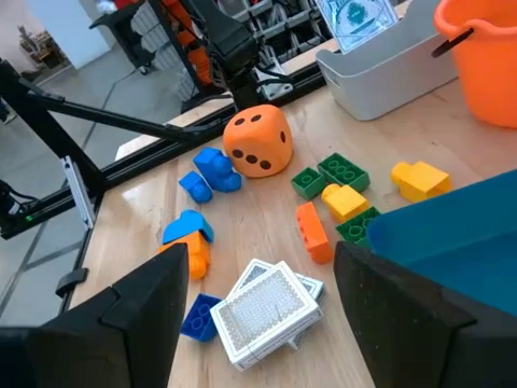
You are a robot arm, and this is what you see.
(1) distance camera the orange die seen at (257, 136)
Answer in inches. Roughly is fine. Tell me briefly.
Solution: 19 inches or so.
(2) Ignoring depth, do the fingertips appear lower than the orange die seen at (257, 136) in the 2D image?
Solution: Yes.
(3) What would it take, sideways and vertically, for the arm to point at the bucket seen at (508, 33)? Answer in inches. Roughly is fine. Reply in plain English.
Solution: 9 inches to the right and 3 inches up, then it's aligned.
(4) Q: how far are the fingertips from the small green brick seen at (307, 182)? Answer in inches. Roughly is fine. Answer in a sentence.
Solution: It's 14 inches.
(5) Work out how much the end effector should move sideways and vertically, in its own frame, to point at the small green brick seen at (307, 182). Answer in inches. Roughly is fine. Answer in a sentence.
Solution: The in-plane displacement from the gripper axis to the small green brick seen at (307, 182) amounts to 4 inches to the right and 3 inches down.
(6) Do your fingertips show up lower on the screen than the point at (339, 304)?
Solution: No.
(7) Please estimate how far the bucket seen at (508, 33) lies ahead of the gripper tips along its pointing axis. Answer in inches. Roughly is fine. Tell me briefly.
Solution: Around 9 inches to go.
